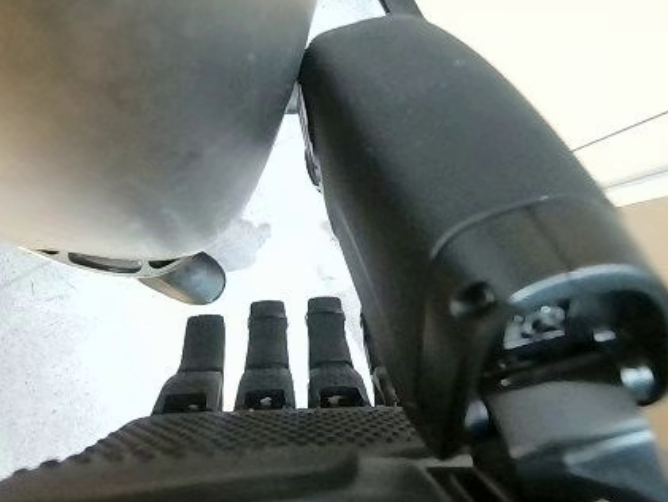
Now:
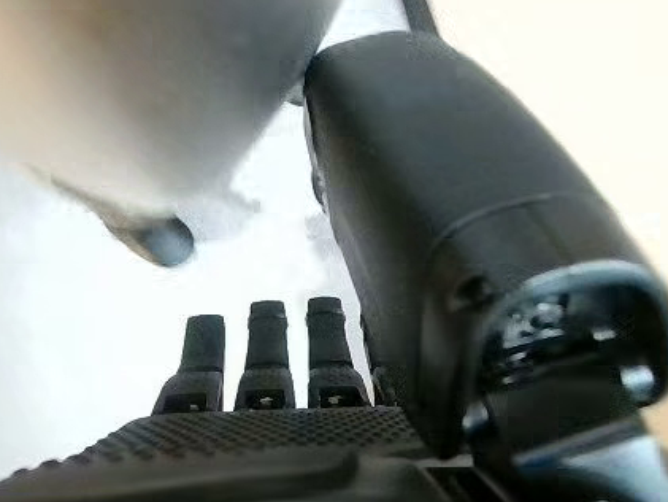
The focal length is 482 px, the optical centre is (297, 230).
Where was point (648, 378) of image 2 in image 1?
on the gripper
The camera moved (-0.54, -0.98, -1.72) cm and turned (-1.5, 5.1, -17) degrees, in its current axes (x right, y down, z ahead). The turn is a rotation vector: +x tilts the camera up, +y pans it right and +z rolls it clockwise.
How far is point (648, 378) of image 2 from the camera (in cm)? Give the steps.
Same point in image 1: it moves with the camera, so can't triangulate
Depth by eye ≈ 5.4 cm
